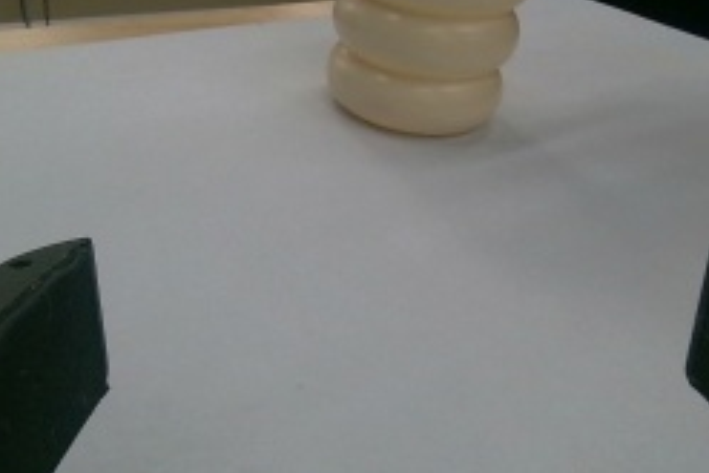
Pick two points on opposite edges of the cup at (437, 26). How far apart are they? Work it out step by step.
Real span ≈ 9.9 cm
Opposite edges: (333, 11), (518, 38)
Span in the image = sqrt((518 - 333)^2 + (38 - 11)^2) = 187 px
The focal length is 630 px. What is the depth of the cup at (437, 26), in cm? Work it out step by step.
Distance from the camera = focal length * real span / span in the image = 630 * 9.9 / 187 = 33.4 cm
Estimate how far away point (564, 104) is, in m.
0.416
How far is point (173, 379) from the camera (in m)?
0.190
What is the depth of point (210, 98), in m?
0.358
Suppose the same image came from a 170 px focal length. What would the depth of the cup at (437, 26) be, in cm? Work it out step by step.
Distance from the camera = focal length * real span / span in the image = 170 * 9.9 / 187 = 9.0 cm
